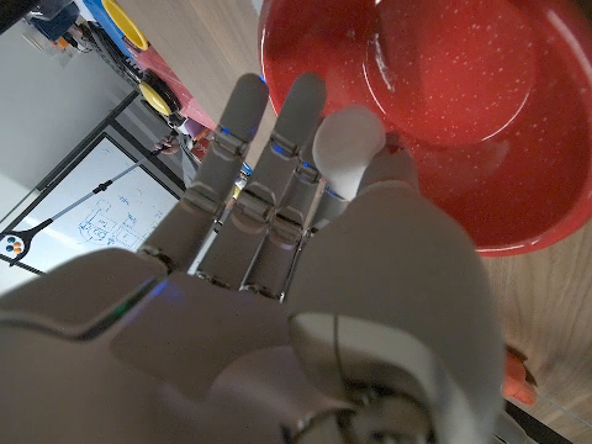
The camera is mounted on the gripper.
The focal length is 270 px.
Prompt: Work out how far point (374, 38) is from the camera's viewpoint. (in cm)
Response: 15.2cm

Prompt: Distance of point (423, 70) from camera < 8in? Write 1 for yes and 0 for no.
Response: 1

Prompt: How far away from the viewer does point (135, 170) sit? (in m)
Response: 1.701m

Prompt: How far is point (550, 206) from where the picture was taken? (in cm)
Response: 11.1cm

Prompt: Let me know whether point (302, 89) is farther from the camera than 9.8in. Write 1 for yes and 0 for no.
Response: 0

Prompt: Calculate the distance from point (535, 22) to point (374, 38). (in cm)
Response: 10.1cm

